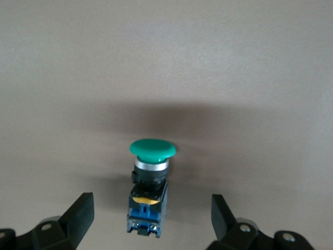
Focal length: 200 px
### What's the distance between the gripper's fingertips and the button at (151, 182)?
The separation between the fingertips and the button at (151, 182) measures 1.4 cm.

